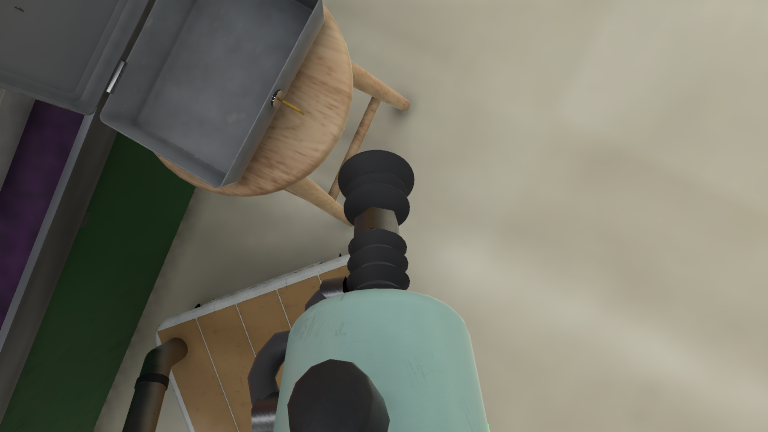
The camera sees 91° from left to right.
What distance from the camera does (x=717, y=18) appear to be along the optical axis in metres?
0.853

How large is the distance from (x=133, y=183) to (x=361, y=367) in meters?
0.822

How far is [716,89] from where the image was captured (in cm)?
86.0

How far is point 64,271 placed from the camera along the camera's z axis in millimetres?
662

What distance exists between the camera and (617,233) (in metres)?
0.890

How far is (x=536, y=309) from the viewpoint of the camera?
912 mm

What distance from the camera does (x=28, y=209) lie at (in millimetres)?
597

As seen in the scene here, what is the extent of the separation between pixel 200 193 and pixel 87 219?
311mm

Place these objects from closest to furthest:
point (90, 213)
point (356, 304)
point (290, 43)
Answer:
point (356, 304) < point (290, 43) < point (90, 213)

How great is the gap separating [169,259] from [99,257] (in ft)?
0.807

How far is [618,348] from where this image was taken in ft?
2.962

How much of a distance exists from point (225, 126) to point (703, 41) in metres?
1.033

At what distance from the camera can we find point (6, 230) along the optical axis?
60.0cm

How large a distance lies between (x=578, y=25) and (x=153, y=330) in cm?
128.2

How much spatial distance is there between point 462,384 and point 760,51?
1.208 metres

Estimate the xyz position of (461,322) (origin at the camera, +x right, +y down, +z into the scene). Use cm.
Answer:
(1.6, 2.1, 7.7)

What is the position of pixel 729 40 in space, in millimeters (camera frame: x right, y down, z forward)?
(775, -394, 853)

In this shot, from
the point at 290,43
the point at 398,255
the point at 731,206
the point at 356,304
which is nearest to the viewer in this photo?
the point at 356,304

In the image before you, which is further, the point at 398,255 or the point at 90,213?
the point at 90,213

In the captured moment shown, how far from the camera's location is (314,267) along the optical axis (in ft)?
2.657

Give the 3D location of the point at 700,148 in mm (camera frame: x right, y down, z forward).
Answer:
(723, -154, 868)

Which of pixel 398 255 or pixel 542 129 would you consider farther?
pixel 542 129

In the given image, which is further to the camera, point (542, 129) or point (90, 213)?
point (542, 129)
